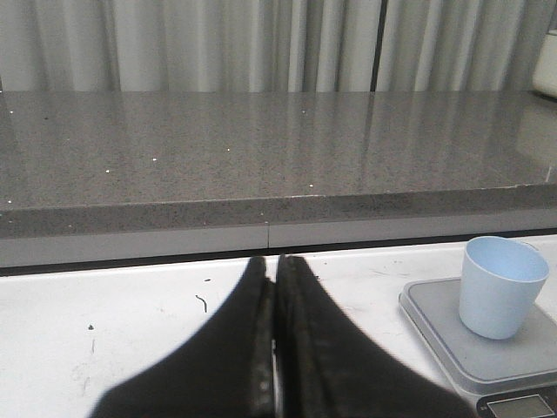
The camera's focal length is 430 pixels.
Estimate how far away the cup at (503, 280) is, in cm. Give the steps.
True span ≈ 10.0 cm
Edge pixels: (494, 338), (510, 240)
Apparent span = √((510 − 494)² + (338 − 240)²) = 99 px
Distance = focal length × true span / apparent span = 430 × 10.0 / 99 = 43.4 cm
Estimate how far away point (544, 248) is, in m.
0.662
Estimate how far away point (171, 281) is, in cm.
55.9
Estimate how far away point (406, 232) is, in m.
0.652
